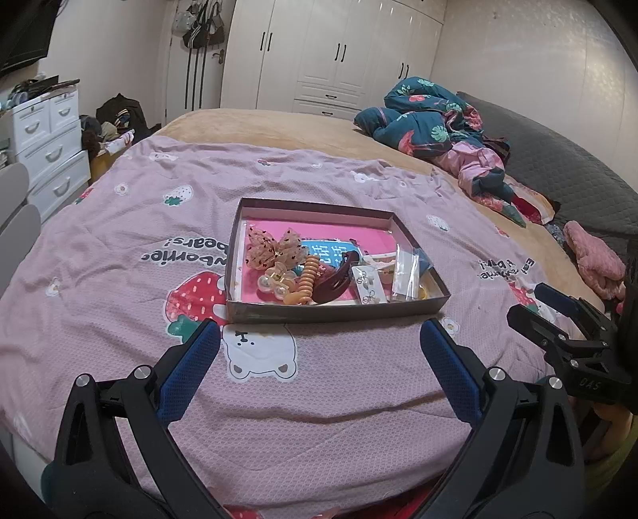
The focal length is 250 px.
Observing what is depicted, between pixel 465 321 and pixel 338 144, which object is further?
pixel 338 144

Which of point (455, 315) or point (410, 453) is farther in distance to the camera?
point (455, 315)

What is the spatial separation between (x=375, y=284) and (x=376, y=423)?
185 mm

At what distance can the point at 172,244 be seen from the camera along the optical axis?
1.043 feet

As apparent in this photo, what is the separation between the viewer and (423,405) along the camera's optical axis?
0.214m

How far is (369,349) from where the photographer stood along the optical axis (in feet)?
0.869

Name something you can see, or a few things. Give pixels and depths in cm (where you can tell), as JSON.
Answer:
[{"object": "orange spiral hair tie", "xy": [305, 282]}, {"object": "shallow brown box", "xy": [339, 313], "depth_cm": 27.7}, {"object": "sheer bow", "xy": [275, 250], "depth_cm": 33.3}, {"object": "bedspread", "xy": [319, 399], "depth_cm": 20.9}, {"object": "earring card", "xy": [371, 286], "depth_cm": 32.7}]

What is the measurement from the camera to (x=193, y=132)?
2.711 feet

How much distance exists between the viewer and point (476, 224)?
1.964ft

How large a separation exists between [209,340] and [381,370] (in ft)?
0.686

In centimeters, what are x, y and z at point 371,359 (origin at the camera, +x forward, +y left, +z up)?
(25.4, -5.9, -11.7)

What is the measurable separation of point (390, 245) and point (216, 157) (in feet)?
1.627

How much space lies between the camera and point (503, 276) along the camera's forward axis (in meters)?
0.444

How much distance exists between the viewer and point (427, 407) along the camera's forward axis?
21.2 centimetres

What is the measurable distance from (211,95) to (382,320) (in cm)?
329.0

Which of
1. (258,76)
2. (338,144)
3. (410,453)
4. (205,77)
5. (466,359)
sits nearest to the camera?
(466,359)

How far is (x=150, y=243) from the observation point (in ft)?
1.014

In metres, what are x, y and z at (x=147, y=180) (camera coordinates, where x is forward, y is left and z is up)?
(0.434, 0.382, 0.166)
